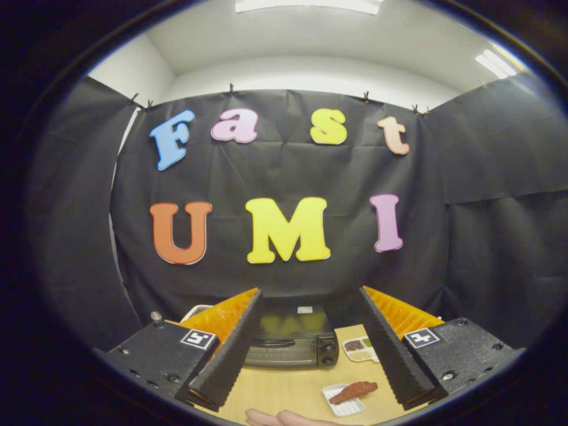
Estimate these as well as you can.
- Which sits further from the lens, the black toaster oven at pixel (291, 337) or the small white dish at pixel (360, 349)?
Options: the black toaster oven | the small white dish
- the small white dish
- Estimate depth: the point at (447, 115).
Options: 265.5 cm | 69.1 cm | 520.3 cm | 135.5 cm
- 69.1 cm
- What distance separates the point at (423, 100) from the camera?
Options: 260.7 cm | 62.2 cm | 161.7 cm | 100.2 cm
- 100.2 cm
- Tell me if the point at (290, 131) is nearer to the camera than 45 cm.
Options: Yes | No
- No
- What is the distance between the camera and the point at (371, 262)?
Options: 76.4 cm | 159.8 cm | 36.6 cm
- 76.4 cm
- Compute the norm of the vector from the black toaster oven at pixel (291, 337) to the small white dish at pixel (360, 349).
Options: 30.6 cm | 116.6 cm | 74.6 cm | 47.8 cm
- 30.6 cm
